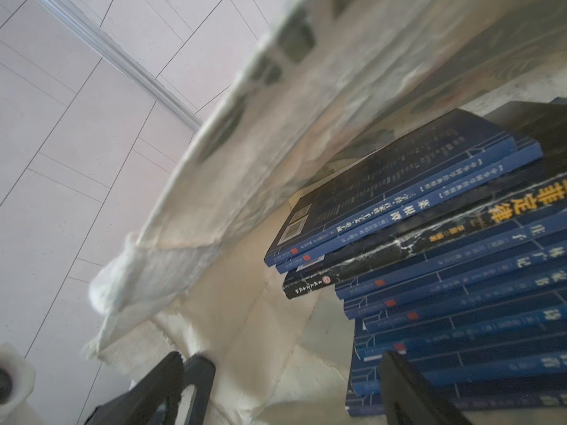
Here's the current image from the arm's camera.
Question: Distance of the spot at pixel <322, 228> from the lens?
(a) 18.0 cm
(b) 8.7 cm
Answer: a

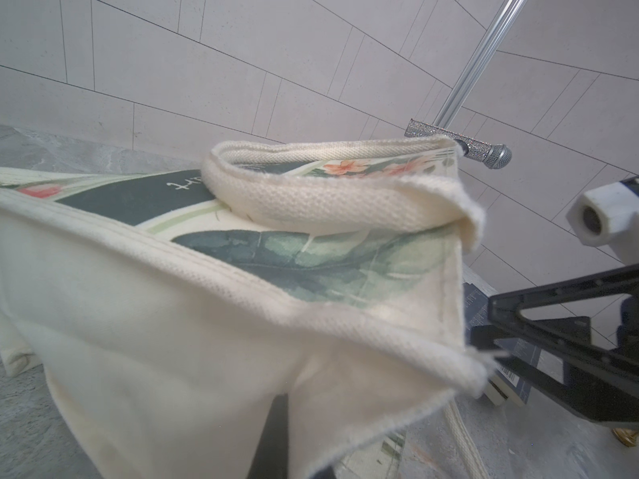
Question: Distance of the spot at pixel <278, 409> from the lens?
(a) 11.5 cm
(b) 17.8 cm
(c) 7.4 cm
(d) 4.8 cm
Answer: c

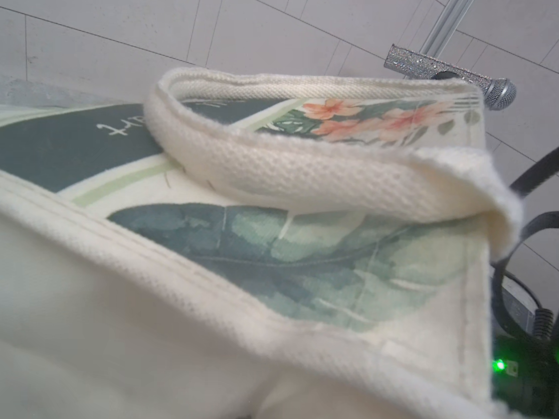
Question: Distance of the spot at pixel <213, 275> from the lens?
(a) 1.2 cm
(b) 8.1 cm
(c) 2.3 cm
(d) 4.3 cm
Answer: b

